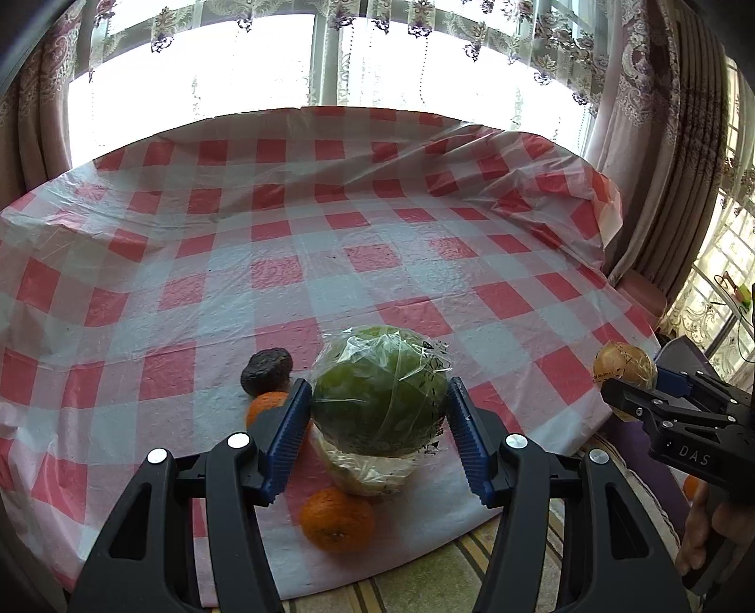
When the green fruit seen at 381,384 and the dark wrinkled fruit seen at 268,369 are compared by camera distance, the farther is the dark wrinkled fruit.
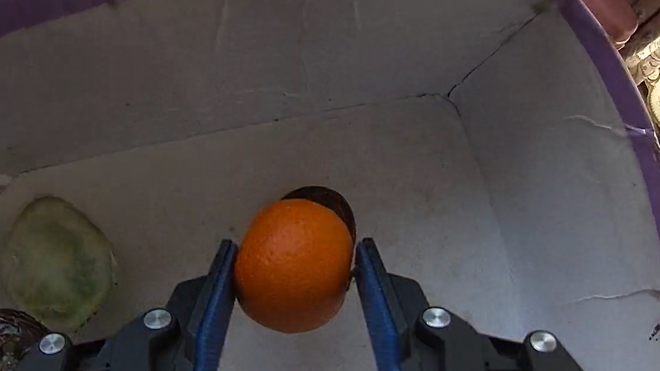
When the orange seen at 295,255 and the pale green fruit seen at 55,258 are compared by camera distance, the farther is the pale green fruit.
